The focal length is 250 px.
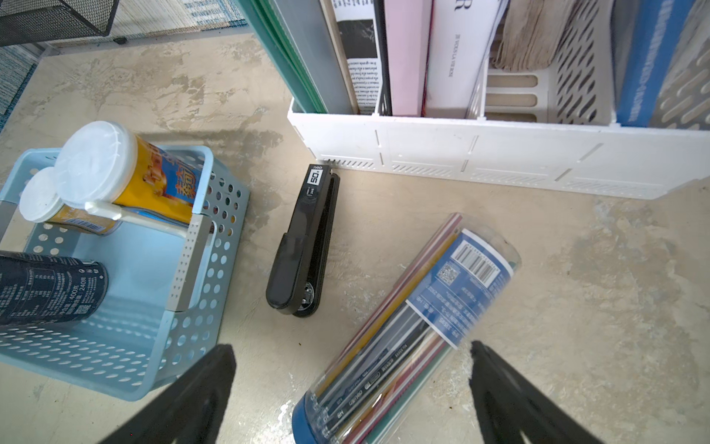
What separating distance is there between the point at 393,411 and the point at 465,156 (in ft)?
0.664

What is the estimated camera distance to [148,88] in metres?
0.432

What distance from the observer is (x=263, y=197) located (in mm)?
318

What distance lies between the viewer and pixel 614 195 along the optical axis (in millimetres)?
233

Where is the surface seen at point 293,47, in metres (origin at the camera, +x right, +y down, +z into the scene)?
(-0.041, -0.115, 0.178)

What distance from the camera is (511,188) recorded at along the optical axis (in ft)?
0.837

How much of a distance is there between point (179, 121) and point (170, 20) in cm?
22.8

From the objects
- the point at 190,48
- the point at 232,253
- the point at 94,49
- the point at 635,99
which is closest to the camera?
the point at 635,99

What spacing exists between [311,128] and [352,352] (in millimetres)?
190

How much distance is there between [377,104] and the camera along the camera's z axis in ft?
0.688

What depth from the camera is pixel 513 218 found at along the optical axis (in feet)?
0.811

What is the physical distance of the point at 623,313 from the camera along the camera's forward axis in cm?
20.9

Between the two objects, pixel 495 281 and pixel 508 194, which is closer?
pixel 495 281

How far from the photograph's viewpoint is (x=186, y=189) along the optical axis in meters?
0.232

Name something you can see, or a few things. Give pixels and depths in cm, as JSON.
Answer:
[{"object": "blue cap", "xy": [305, 425], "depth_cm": 18.4}, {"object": "black stapler", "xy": [304, 246], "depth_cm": 23.2}, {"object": "light-blue basket", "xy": [115, 346], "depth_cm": 28.6}]

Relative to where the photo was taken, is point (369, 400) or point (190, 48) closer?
point (369, 400)

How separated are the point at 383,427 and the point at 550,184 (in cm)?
24.6

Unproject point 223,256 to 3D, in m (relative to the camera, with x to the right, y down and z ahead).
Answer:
(-0.143, 0.039, 0.280)
